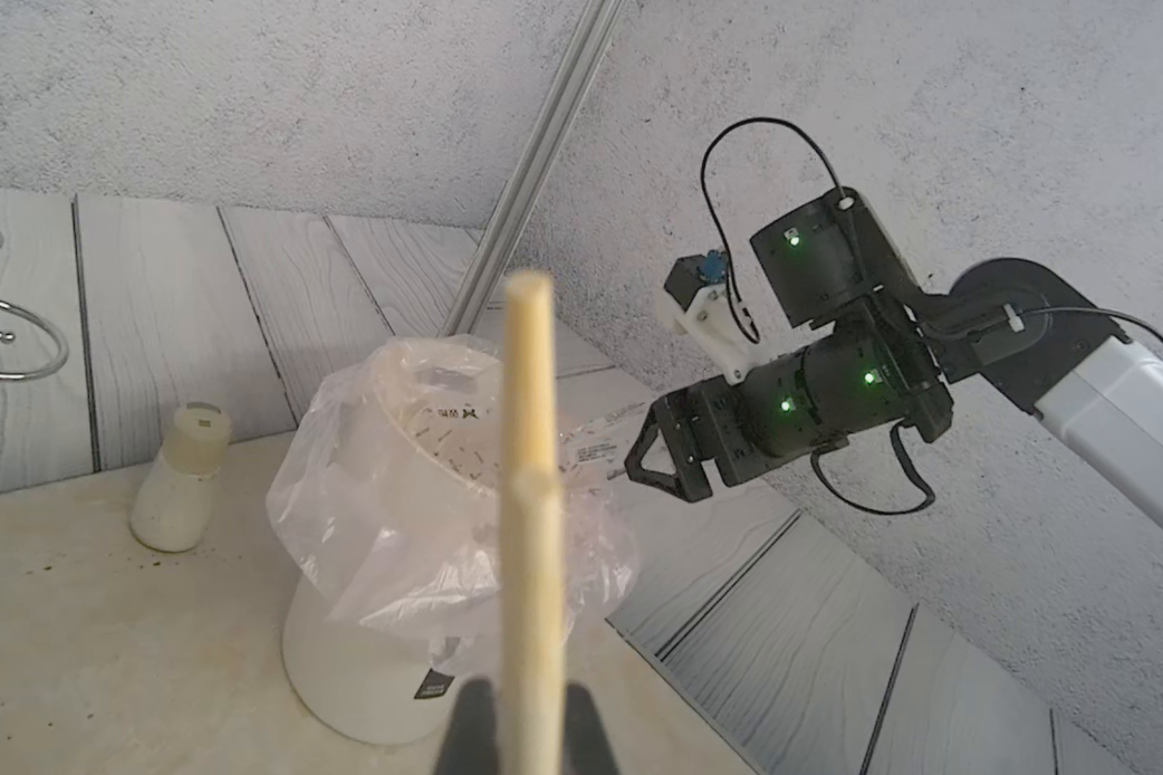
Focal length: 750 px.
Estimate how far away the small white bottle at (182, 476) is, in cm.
59.5
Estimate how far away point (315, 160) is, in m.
0.711
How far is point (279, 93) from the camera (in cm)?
64.7
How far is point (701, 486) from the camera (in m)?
0.463
